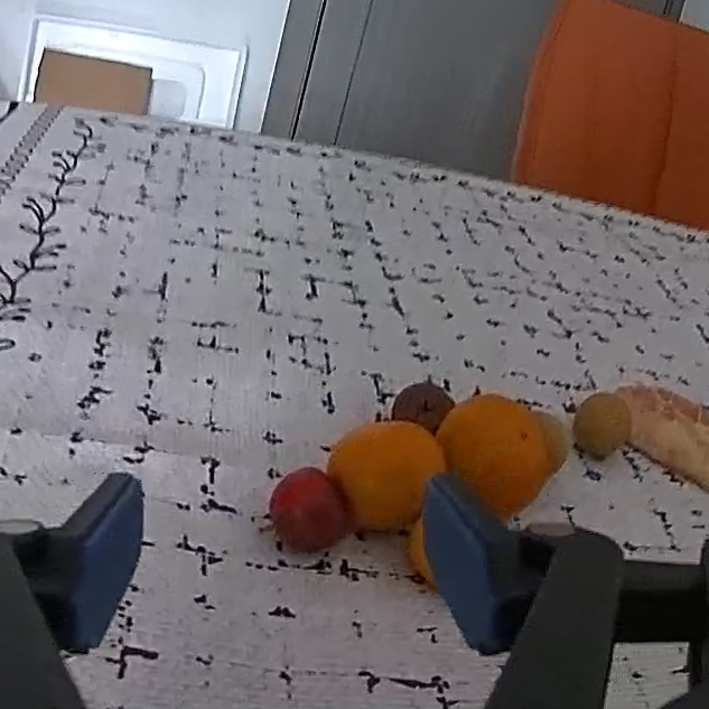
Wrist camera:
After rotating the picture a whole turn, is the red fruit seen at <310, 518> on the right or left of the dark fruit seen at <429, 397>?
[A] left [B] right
[A]
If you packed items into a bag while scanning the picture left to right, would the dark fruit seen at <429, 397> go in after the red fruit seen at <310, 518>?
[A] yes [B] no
[A]
